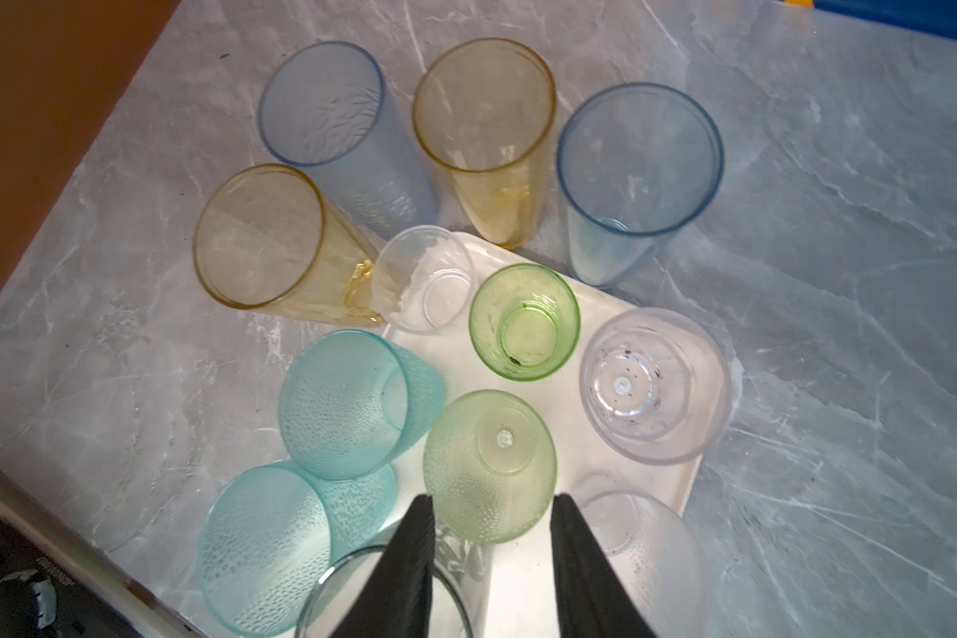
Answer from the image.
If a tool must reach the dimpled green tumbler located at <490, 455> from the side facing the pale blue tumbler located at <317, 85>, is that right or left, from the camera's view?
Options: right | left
left
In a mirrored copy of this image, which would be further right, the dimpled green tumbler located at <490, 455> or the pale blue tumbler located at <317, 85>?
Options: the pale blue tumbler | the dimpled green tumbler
the pale blue tumbler
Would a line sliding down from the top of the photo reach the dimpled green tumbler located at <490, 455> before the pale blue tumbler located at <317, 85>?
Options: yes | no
no
